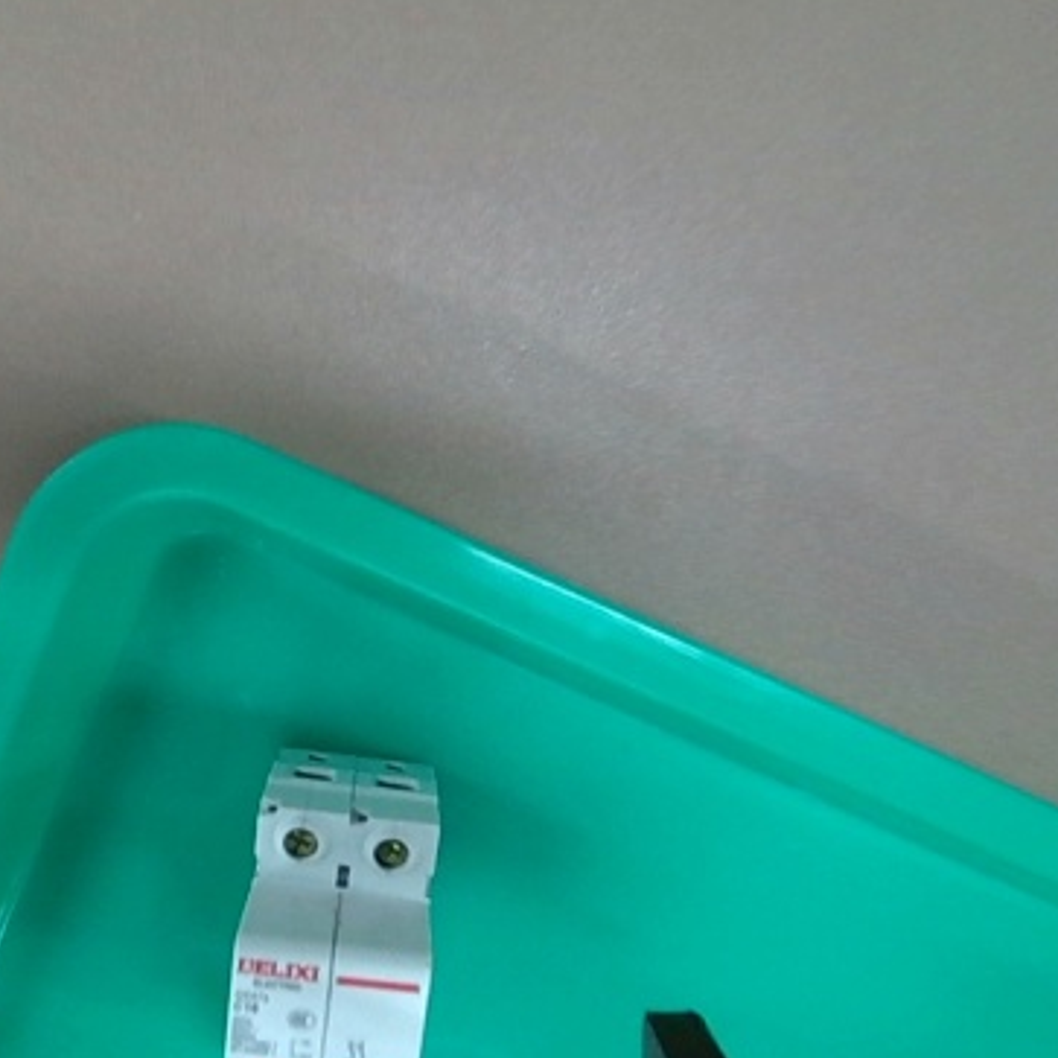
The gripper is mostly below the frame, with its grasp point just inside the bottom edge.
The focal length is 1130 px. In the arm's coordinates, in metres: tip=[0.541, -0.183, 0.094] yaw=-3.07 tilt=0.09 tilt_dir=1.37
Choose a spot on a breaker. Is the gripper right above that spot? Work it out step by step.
Breaker: at (330, 972)
Where the gripper would land: (329, 902)
Error right in the image ≈ 0.001 m
Error up in the image ≈ -0.008 m
Image right, in the arm's axes = (cos(yaw), sin(yaw)) = (cos(-3.07), sin(-3.07)) = (-0.997, -0.072)
Image up, in the arm's axes = (-sin(yaw), cos(yaw)) = (0.072, -0.997)
Move = error right × image right + error up × image up = 0.001 × (-0.997, -0.072) + (-0.008) × (0.072, -0.997) = (-0.002, 0.008) m
Target = tip + move = (0.541, -0.183) + (-0.002, 0.008) = (0.539, -0.175) m
Length of the move = √((-0.002)² + 0.008²) = 0.008 m
Lined up (within 0.02 m)? 0.008 < 0.02, so yes
